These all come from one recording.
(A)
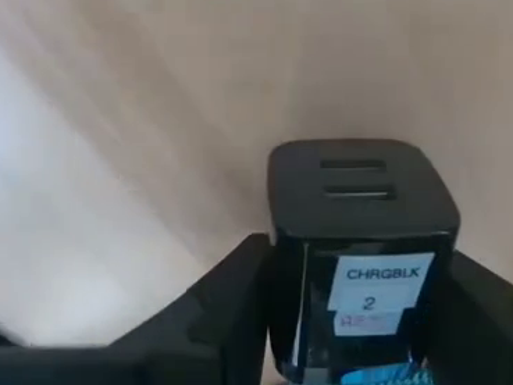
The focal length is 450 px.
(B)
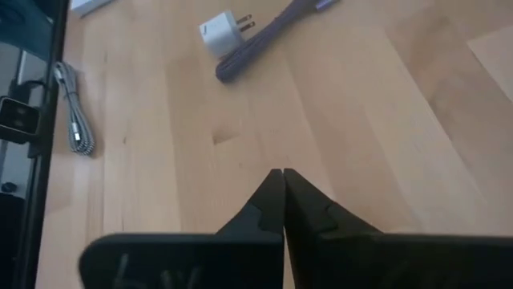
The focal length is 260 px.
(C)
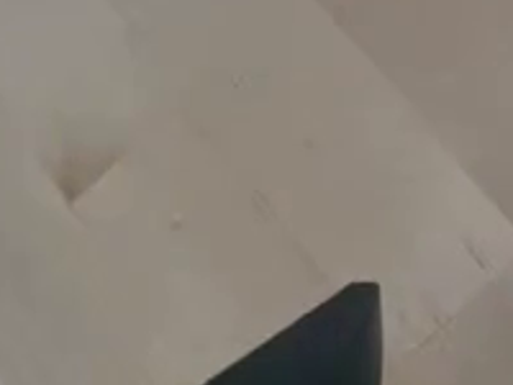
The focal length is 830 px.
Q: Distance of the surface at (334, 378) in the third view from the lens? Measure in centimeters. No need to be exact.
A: 8 centimeters
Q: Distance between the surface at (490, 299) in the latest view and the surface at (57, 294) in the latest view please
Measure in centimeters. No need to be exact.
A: 13 centimeters
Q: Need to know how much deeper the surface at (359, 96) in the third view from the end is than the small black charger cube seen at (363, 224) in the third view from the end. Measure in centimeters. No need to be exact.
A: 2 centimeters
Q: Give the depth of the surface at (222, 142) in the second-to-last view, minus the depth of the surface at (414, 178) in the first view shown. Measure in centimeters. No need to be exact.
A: 17 centimeters
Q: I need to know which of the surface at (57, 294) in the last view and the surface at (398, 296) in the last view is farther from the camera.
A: the surface at (57, 294) in the last view
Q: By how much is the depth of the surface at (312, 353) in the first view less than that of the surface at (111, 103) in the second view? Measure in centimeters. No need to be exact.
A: 25 centimeters
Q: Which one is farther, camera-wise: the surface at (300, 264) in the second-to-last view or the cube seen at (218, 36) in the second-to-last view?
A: the cube seen at (218, 36) in the second-to-last view
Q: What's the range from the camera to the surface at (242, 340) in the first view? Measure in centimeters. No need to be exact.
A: 6 centimeters
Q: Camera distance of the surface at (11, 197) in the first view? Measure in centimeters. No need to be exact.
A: 11 centimeters
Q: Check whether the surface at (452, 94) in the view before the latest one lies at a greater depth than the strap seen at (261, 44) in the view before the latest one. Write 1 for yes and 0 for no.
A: 0
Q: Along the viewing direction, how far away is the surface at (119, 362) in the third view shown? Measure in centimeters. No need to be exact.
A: 24 centimeters
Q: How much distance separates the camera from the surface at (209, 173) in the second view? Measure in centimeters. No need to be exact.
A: 25 centimeters
